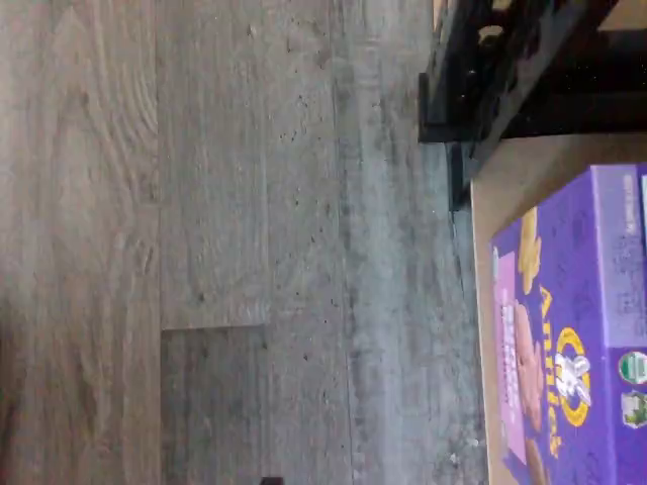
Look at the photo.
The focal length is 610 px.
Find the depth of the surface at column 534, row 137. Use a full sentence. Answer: The estimated depth of the surface at column 534, row 137 from the camera is 396 millimeters.
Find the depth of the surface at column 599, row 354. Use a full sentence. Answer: The estimated depth of the surface at column 599, row 354 from the camera is 190 millimeters.
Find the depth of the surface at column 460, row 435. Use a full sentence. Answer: The estimated depth of the surface at column 460, row 435 from the camera is 447 millimeters.
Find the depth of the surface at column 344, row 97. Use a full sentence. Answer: The estimated depth of the surface at column 344, row 97 from the camera is 484 millimeters.
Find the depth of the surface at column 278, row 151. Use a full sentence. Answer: The estimated depth of the surface at column 278, row 151 from the camera is 481 millimeters.
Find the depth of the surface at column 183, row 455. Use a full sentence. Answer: The estimated depth of the surface at column 183, row 455 from the camera is 455 millimeters.
